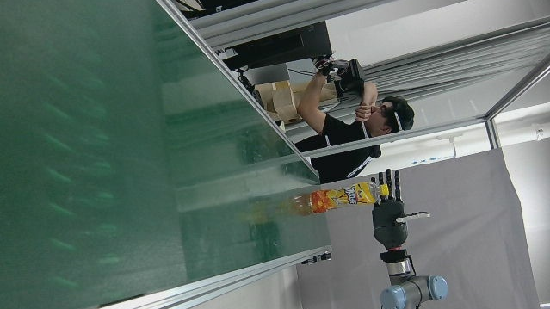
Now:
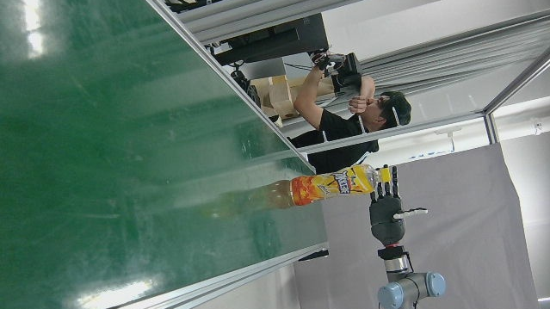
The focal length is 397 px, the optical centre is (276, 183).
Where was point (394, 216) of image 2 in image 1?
[397, 220]
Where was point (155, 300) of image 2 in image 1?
[171, 292]
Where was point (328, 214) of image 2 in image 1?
[331, 218]
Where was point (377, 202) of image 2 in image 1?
[380, 206]
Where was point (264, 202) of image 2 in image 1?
[271, 204]
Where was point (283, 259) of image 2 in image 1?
[288, 260]
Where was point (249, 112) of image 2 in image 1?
[256, 116]
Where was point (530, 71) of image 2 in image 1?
[531, 77]
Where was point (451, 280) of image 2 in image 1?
[453, 284]
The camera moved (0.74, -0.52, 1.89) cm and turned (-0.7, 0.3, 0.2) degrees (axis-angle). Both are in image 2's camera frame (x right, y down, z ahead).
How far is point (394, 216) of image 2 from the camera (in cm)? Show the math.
Match in image 1: (397, 220)
Lens distortion: small
Without the rotation = (397, 220) rotated by (0.7, -0.3, -0.2) degrees = (395, 215)
Disparity in x = 395 - 394 = 1 px, too small to triangulate
Depth ≈ 129.8 cm
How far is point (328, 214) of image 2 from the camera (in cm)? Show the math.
Match in image 1: (331, 218)
Lens distortion: small
Without the rotation = (331, 218) rotated by (0.7, -0.3, -0.2) degrees = (329, 213)
Disparity in x = 329 - 328 = 1 px, too small to triangulate
Depth ≈ 168.2 cm
